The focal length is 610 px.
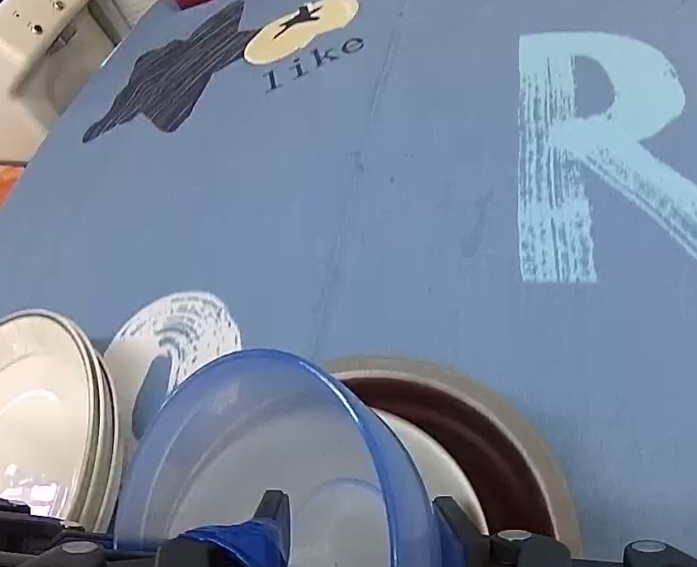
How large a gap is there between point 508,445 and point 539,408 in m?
0.057

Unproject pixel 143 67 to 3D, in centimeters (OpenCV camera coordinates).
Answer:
(-21.8, -23.6, 60.7)

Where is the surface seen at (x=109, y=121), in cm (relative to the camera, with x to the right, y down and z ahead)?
(-23.1, -16.1, 55.2)

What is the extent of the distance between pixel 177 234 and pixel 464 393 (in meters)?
0.253

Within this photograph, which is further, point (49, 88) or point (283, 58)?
point (49, 88)

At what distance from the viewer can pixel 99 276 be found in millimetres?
392

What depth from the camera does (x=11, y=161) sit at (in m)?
0.790

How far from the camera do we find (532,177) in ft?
0.956

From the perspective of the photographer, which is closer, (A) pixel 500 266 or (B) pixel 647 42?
(A) pixel 500 266

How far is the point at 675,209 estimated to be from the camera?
24.7 cm

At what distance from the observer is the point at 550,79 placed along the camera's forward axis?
13.12 inches

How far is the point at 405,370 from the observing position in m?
0.197

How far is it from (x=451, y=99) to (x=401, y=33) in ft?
0.355

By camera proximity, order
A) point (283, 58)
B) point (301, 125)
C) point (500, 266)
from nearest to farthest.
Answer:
point (500, 266), point (301, 125), point (283, 58)

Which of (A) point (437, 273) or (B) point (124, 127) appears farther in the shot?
(B) point (124, 127)

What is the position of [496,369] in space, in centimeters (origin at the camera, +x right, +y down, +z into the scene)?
(5.9, 3.3, 23.6)

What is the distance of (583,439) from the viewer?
20.4cm

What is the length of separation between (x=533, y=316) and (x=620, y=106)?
0.142 m

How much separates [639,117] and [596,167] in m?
0.045

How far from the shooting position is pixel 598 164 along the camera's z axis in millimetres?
280

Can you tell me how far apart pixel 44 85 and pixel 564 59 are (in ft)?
2.265

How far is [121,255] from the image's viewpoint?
0.396 metres

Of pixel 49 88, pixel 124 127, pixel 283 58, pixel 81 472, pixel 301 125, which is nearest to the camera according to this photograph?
pixel 81 472
